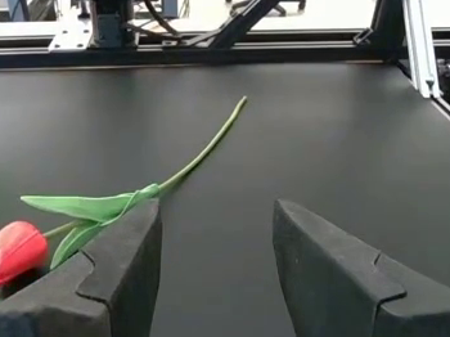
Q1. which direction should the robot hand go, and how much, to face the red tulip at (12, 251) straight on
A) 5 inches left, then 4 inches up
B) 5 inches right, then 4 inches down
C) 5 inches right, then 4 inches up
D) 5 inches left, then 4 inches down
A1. D) 5 inches left, then 4 inches down

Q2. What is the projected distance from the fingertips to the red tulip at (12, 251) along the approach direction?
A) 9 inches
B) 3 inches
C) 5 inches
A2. C) 5 inches

